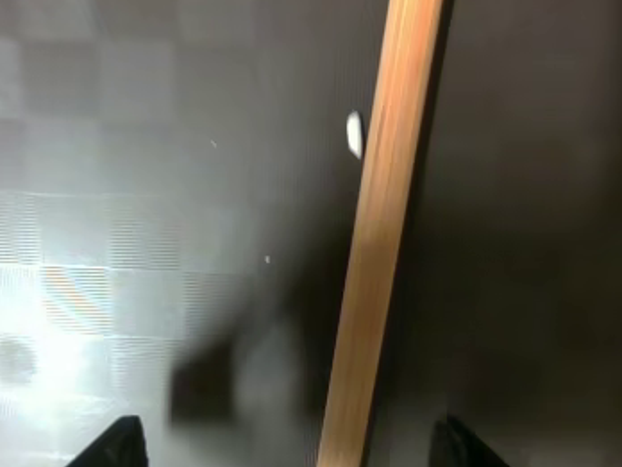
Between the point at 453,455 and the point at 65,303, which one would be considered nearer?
the point at 453,455

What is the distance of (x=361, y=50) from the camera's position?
92mm

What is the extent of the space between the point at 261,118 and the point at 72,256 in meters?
0.041

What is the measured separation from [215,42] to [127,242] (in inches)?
1.43

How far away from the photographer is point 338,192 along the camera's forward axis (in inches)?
3.79

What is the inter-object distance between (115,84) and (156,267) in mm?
31

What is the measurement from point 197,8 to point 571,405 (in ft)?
0.303

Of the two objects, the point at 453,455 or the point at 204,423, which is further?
the point at 204,423

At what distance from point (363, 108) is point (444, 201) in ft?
0.066

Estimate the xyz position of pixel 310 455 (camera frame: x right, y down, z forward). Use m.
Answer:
(0.000, 0.041, 0.106)

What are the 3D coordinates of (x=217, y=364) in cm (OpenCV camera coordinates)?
(-1.7, 2.3, 10.3)

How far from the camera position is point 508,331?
0.100 metres

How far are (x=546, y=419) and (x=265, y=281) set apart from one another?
0.056 metres

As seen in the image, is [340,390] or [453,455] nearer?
[453,455]

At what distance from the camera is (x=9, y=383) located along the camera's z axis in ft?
0.346

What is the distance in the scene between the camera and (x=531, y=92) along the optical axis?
0.092 metres

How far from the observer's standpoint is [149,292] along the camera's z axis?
10.1 centimetres

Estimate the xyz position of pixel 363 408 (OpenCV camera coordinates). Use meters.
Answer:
(0.009, 0.032, 0.104)

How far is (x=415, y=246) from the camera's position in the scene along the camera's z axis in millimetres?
98

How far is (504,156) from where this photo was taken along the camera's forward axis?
0.094 metres

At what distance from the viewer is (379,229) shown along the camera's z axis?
97mm
